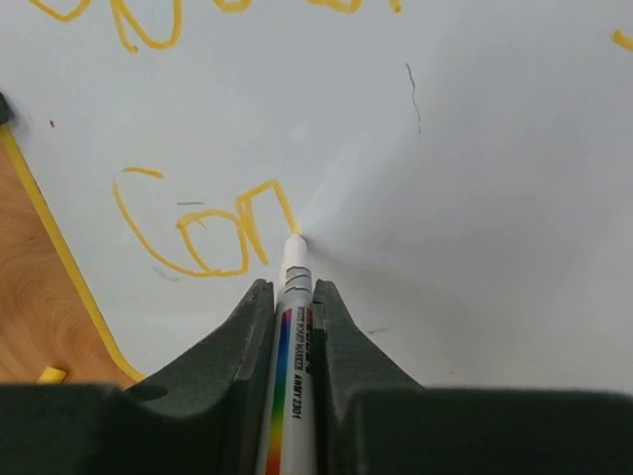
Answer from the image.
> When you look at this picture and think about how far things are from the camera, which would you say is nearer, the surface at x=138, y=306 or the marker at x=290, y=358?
marker at x=290, y=358
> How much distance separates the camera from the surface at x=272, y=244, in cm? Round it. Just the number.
20
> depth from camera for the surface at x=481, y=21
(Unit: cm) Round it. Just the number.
15
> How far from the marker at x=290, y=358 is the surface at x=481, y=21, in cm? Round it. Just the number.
10
